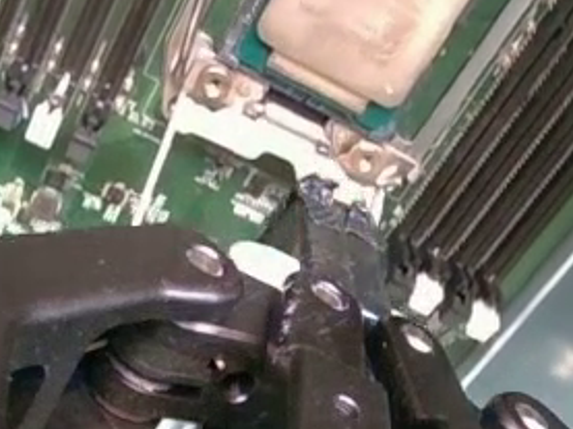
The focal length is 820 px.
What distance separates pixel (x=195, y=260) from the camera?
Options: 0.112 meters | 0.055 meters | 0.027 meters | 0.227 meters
0.112 meters
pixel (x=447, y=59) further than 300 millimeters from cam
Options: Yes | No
No
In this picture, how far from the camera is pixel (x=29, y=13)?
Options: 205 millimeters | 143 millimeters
205 millimeters
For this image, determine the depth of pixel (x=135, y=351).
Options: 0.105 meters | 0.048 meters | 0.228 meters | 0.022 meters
0.105 meters
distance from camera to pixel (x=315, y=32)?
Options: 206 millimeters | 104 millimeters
206 millimeters
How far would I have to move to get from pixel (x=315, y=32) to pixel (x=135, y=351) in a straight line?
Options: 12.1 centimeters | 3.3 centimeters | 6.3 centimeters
12.1 centimeters
